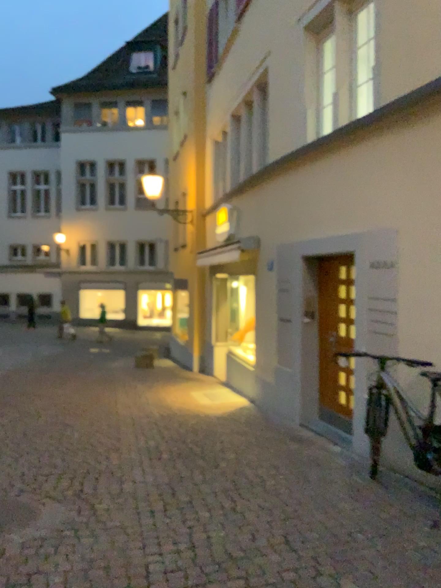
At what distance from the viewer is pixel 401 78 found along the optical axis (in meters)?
4.27

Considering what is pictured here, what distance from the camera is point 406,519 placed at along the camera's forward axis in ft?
10.9

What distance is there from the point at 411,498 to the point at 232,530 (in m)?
1.42

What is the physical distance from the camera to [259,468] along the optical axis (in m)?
4.42

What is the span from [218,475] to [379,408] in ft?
4.85

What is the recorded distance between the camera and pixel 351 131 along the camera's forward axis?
497 cm

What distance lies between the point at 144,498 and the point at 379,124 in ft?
12.6

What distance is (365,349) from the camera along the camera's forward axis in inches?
188

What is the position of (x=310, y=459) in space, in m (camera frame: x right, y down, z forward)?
(0.86, 1.62, 4.66)

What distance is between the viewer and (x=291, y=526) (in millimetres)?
3262

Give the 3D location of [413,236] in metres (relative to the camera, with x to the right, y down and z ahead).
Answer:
(1.63, -0.43, 4.14)

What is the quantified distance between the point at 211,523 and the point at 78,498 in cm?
108

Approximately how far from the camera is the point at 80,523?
10.8ft

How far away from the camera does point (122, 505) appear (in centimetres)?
362

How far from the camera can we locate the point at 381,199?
4.53m

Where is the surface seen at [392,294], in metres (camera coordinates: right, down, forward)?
(1.56, 0.06, 4.44)
